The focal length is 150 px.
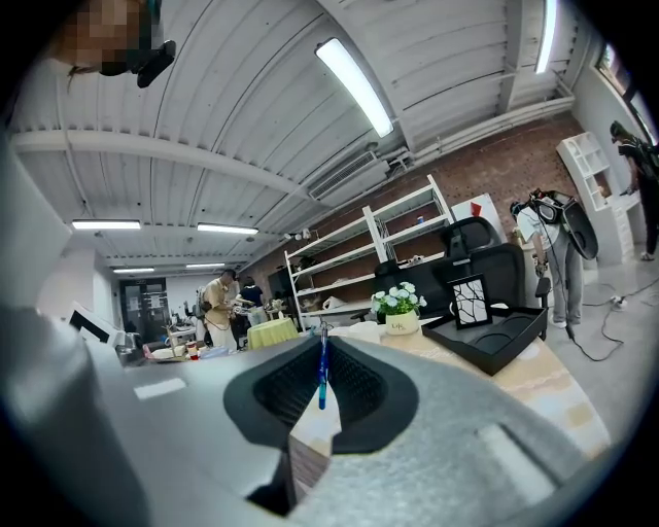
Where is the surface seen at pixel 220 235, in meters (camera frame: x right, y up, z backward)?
(-2.691, 0.658, -3.476)

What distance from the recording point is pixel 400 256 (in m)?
2.47

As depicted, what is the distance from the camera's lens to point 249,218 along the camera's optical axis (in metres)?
3.22

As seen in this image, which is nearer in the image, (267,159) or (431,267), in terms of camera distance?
(431,267)

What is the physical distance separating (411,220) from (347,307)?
180.1 cm

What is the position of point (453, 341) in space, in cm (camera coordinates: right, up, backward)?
(29.8, -18.9, -28.4)

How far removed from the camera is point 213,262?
14.855ft

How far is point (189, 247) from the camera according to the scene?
136.28 inches

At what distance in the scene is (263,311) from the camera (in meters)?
3.08

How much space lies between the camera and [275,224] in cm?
386.0

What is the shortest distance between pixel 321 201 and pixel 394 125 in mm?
1731

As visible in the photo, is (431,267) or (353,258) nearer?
(431,267)

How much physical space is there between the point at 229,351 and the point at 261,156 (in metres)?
2.30

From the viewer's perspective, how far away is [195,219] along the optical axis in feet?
8.29

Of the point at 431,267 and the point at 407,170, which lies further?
the point at 407,170

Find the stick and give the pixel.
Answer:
(322, 369)

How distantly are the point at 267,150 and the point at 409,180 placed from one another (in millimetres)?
2297

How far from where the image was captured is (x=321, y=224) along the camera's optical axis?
3.52 m
